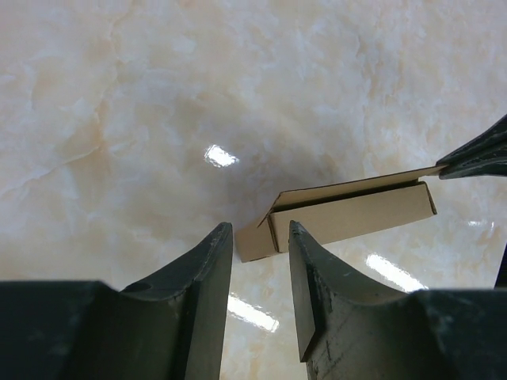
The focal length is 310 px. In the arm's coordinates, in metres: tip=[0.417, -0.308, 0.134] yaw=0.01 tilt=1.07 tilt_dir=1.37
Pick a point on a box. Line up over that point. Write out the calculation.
Box: pixel (341, 211)
Spot straight below the gripper: (212, 234)
Error right in the picture: about 0.066 m
Error up in the picture: about 0.013 m
Picture right, in the arm's axes = (cos(yaw), sin(yaw)) = (cos(0.01), sin(0.01)) = (1.000, 0.010)
Picture up, in the arm's axes = (-sin(yaw), cos(yaw)) = (-0.010, 1.000)
Move = error right * picture right + error up * picture up = 0.066 * (1.000, 0.010) + 0.013 * (-0.010, 1.000) = (0.066, 0.014) m
New position = tip + move = (0.417, -0.308) + (0.066, 0.014) = (0.483, -0.294) m
Distance to move = sqrt(0.066^2 + 0.014^2) = 0.067 m
Lined up before moving (within 0.02 m)? 0.067 >= 0.02, so no
